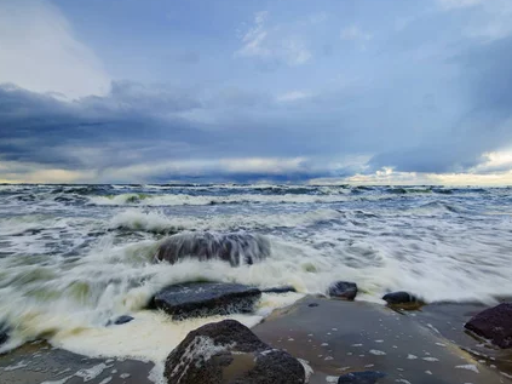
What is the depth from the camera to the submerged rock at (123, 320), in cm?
339.8
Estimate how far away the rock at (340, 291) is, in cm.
418.2
